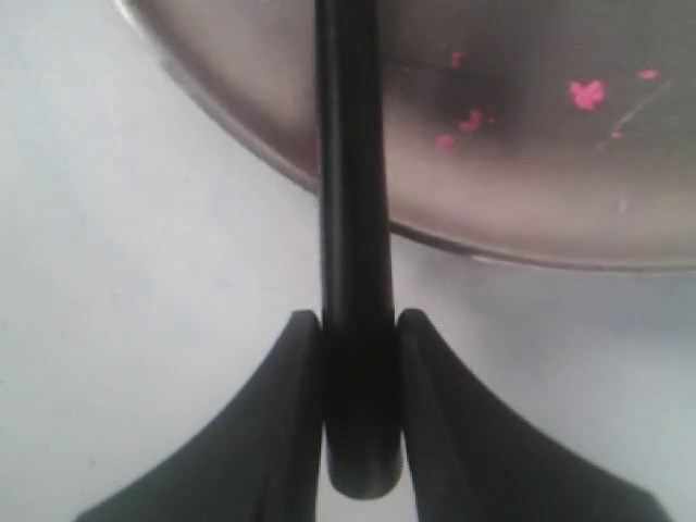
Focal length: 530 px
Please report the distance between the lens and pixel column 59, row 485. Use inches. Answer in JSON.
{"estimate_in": 7.7}

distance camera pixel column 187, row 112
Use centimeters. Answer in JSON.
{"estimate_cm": 14.3}

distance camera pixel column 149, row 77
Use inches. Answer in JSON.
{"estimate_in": 5.6}

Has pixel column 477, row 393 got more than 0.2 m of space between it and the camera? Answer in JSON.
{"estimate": false}

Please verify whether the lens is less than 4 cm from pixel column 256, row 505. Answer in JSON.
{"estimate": false}

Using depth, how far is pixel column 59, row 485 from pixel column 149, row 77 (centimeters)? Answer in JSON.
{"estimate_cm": 15.0}

